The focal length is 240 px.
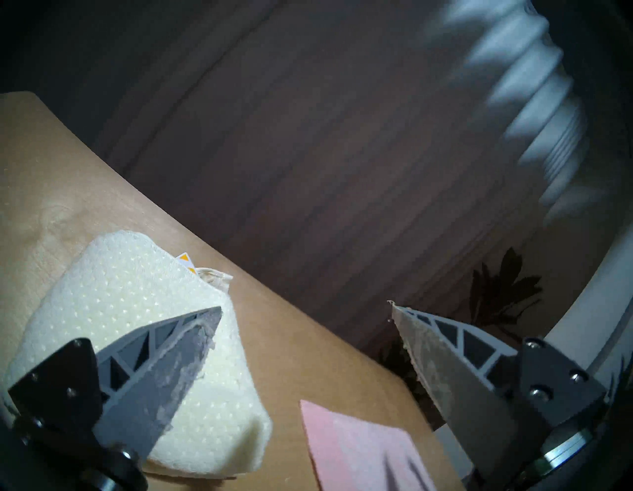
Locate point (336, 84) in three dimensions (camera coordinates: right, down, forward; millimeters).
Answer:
(92, -601, 853)

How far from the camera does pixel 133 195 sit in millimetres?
351

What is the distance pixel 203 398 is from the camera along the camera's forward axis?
0.144 meters

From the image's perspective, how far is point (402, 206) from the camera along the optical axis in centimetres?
110.2

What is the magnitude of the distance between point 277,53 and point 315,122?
0.277m

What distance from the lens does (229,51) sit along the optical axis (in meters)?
0.731

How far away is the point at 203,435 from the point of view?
128mm

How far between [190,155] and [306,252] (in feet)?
1.987

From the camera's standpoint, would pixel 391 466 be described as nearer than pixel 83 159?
No

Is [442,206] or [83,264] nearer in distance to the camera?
[83,264]

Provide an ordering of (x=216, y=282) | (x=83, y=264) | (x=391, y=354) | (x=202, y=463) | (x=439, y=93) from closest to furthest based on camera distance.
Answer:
(x=202, y=463) → (x=83, y=264) → (x=216, y=282) → (x=439, y=93) → (x=391, y=354)

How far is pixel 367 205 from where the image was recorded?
1.061 metres

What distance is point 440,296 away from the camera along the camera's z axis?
1409 millimetres

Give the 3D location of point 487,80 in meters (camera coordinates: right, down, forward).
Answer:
(0.853, -0.792, 0.970)

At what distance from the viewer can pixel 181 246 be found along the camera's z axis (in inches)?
14.32

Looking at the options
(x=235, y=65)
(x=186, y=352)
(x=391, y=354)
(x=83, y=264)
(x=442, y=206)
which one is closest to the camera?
(x=186, y=352)

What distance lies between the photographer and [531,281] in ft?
3.375

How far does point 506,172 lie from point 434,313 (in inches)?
36.58

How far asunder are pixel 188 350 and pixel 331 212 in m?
0.984

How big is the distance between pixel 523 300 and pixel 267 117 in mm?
1543

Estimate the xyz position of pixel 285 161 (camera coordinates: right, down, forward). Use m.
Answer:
(-0.104, -0.320, 0.924)

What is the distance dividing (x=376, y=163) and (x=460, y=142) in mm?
453

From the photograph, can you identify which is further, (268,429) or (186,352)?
(268,429)
